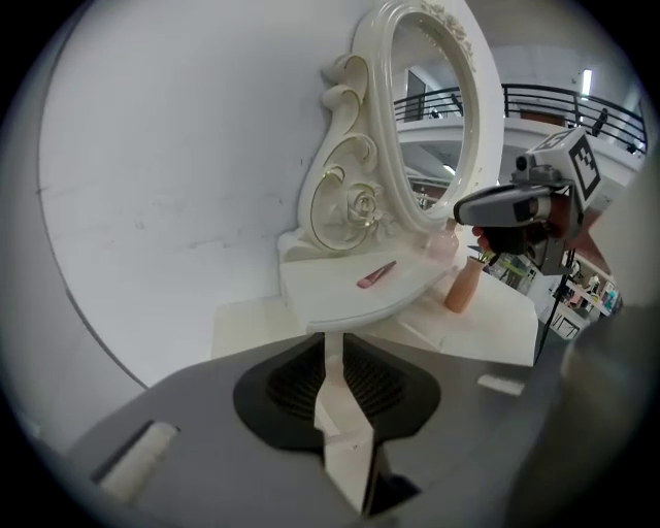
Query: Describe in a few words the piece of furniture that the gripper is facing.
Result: A white, ornate vanity with a mirror.
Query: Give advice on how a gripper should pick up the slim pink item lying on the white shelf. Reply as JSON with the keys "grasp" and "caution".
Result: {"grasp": "Close the jaws gently across its narrow width, near the middle", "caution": "Approach slowly and avoid bumping the mirror or scratching the glossy shelf"}
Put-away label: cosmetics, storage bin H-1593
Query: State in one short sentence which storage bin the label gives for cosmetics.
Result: The label gives storage bin H-1593 for cosmetics.
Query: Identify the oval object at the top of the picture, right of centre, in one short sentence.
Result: It is a mirror in an ornate white frame.
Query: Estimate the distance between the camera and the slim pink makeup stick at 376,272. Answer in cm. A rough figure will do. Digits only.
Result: 23
